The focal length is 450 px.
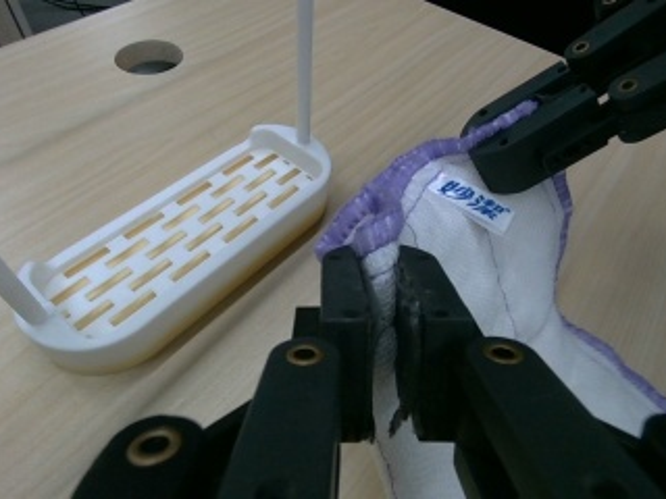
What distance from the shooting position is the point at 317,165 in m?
0.25

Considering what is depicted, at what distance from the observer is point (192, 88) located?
322mm

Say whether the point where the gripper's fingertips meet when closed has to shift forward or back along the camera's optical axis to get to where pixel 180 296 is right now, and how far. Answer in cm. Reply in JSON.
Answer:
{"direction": "forward", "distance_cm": 7.7}

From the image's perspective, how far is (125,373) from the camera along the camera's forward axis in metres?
0.19

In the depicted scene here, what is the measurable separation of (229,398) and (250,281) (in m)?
0.06

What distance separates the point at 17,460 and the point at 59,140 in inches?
7.43

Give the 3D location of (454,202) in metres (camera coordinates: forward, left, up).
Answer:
(0.143, -0.039, 0.015)

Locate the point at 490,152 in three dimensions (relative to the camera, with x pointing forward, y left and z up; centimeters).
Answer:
(14.5, -5.1, 3.1)

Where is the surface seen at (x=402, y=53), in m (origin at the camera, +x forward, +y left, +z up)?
(0.375, -0.058, 0.164)

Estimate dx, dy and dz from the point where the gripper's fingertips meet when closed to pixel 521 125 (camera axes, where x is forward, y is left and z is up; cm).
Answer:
(3.2, -5.0, 4.8)

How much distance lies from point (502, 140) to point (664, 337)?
0.16 metres

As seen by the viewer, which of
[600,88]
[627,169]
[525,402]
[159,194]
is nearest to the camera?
[525,402]

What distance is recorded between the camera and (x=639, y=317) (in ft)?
0.76

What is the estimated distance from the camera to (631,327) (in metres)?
0.23

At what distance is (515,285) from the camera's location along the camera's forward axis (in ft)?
0.47

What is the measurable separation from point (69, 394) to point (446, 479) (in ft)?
0.53

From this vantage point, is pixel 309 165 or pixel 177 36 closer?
pixel 309 165

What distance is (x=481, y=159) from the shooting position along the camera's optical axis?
0.14 m

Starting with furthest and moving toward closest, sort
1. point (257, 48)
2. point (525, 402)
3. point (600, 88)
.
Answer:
point (257, 48), point (600, 88), point (525, 402)

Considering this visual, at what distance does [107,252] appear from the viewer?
21.5cm

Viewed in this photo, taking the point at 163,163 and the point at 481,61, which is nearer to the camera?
the point at 163,163

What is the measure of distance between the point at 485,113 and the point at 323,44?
0.25 m

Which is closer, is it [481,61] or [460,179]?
[460,179]

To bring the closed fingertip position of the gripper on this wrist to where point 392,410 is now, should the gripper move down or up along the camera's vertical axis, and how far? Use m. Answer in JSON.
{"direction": "down", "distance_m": 0.027}

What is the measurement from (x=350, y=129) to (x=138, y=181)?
0.456 feet

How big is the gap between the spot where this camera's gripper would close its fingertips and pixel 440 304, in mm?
36

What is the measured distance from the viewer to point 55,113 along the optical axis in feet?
0.96
